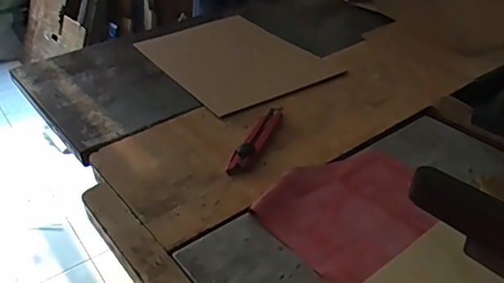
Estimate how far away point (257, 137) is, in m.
0.626
